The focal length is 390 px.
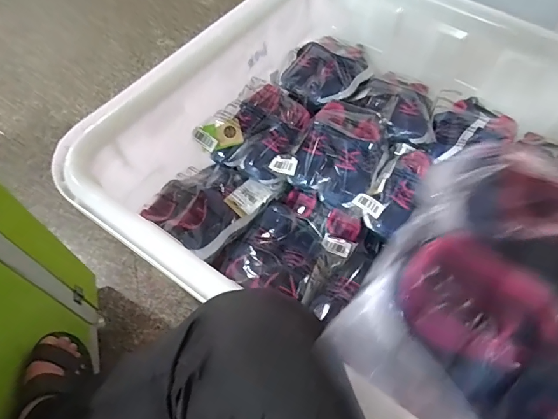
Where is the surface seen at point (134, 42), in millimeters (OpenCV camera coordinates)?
(-607, -703, 1650)

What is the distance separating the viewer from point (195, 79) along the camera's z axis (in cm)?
66.9

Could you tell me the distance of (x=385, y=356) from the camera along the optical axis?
254mm

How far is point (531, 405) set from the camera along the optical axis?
0.671 ft

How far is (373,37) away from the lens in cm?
87.7

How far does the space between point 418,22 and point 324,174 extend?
41.0 cm

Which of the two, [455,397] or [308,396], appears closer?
[455,397]

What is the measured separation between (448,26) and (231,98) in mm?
458

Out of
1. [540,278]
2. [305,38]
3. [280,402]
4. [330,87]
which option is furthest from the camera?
[305,38]

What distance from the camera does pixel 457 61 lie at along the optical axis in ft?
2.61

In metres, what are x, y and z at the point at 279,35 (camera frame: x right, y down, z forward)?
(0.001, -0.360, 0.815)

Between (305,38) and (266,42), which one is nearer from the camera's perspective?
(266,42)

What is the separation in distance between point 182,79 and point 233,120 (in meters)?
0.13

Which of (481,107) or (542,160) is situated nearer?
(542,160)

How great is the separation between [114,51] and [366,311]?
5.642ft

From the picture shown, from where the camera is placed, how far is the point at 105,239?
1.16 metres

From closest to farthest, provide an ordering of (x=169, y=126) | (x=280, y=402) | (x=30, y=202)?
(x=280, y=402)
(x=169, y=126)
(x=30, y=202)

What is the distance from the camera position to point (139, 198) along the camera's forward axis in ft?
2.24

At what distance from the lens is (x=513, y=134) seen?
75.4cm

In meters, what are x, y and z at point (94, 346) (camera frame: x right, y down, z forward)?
(-0.398, 0.294, 0.846)

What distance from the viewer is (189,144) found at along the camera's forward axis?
72.1cm

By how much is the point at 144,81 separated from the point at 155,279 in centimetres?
66.2

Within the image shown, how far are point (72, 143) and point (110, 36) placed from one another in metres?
1.35
